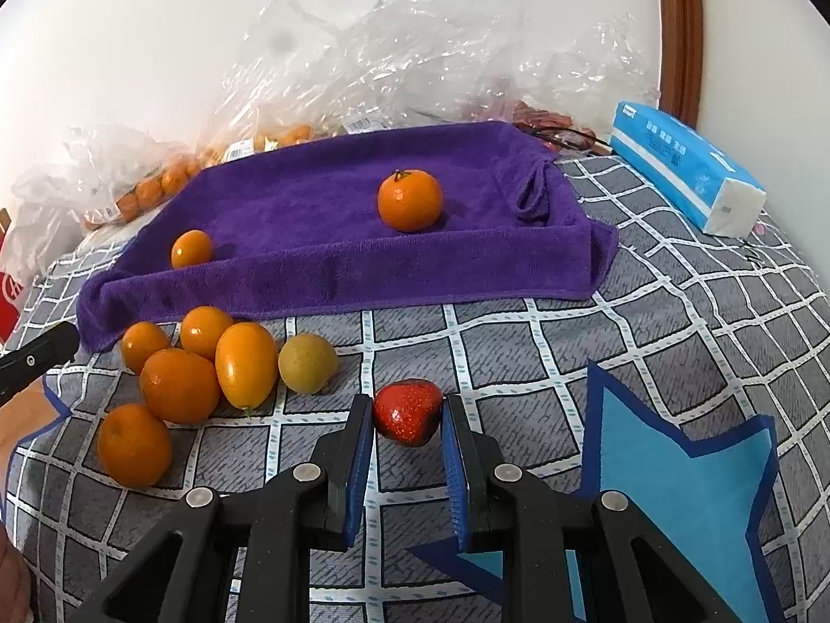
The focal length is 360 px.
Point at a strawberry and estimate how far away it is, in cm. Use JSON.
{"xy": [407, 411], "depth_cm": 10.5}
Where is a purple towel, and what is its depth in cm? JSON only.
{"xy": [332, 223], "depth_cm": 25.1}
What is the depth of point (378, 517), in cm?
11.1
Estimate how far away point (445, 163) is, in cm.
31.0
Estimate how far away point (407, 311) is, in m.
0.18
